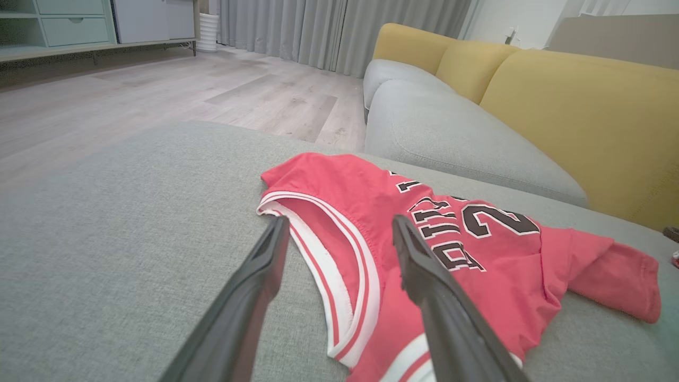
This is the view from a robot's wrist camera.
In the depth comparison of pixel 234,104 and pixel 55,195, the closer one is pixel 55,195.
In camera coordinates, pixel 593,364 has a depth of 0.19 m.
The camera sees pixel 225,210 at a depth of 0.25 m.
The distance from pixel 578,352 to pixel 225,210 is 0.33 m.
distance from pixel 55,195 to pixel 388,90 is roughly 1.22 m
